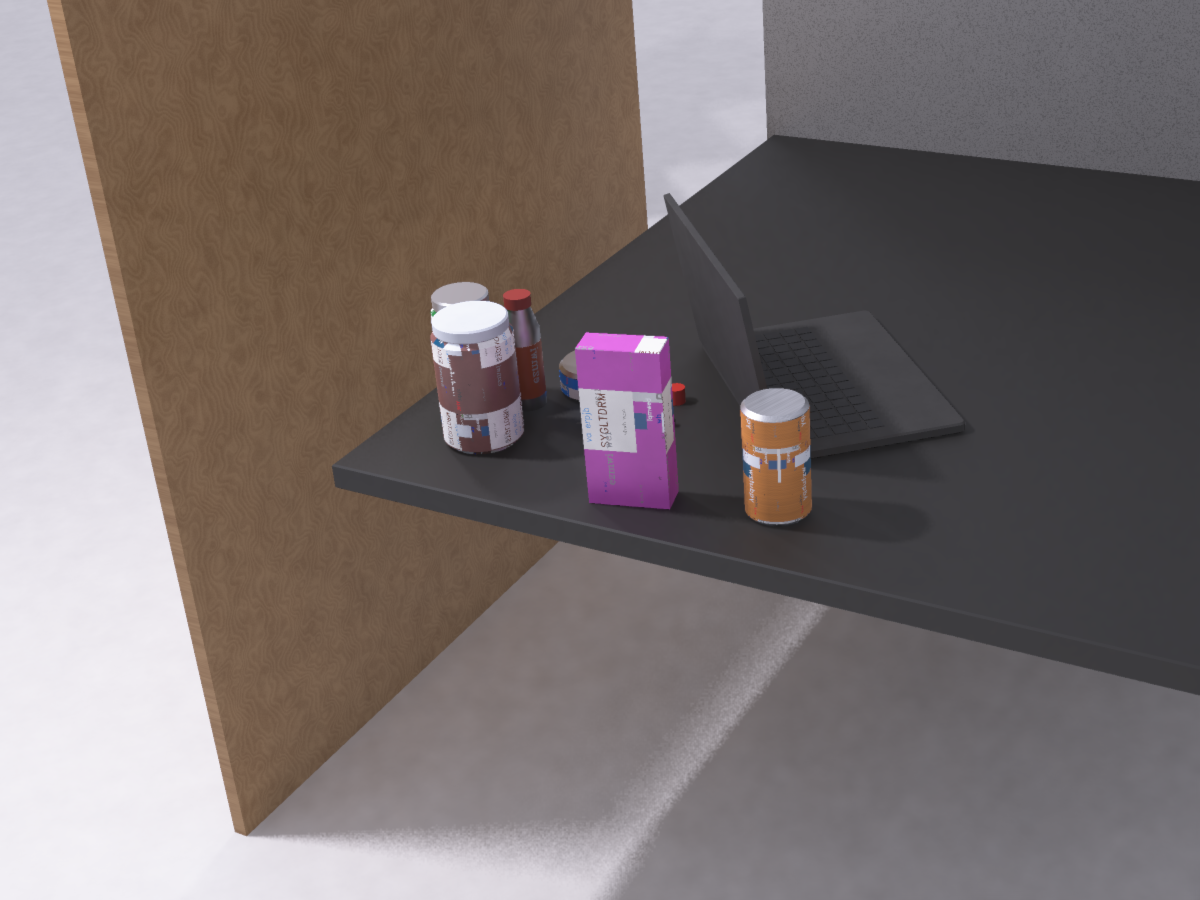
* **the box measured width:** 0.3 feet
* **the jar at (477, 377) measured width:** 0.3 feet
* **the can at (776, 456) width, estimated:** 0.2 feet
* **the can at (776, 456)/the bottle farther from lens:** the bottle
* **the jar at (477, 377) tip-to-tip length:** 0.5 feet
* **the can at (776, 456) size along longest axis:** 0.4 feet
